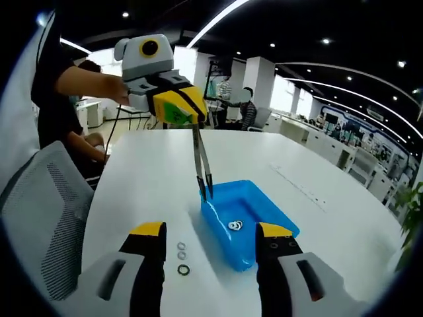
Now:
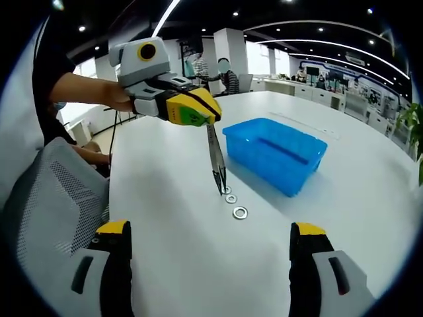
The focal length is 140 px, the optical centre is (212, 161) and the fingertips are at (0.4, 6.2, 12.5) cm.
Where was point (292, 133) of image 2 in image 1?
[270, 206]
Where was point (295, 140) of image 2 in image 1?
[270, 213]
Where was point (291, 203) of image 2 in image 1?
[234, 276]
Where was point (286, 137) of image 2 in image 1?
[264, 207]
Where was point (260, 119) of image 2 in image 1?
[246, 182]
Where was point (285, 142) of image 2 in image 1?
[262, 212]
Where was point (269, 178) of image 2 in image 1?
[224, 249]
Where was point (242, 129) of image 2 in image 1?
[225, 190]
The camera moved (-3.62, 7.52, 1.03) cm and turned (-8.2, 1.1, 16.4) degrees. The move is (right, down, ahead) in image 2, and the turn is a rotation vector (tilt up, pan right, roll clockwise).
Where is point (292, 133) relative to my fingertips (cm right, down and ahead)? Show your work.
Same point in image 1: (270, 206)
Lens distortion: too large to triangulate
Estimated depth ≈ 24.3 cm
Right of the camera ≈ 16.1 cm
Down from the camera ≈ -5.6 cm
Offset = (right, down, depth) - fingertips = (16.1, -5.6, 24.3) - (0.4, 6.2, 12.5) = (15.7, -11.8, 11.8) cm
If I closed now, would that point be between the fingertips? no
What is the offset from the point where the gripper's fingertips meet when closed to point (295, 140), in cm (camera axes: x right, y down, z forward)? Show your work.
Same point in image 1: (270, 213)
Lens distortion: too large to triangulate
Estimated depth ≈ 24.2 cm
Right of the camera ≈ 16.6 cm
Down from the camera ≈ -4.2 cm
Offset = (right, down, depth) - fingertips = (16.6, -4.2, 24.2) - (0.4, 6.2, 12.5) = (16.2, -10.4, 11.7) cm
If I closed now, would that point be between the fingertips? no
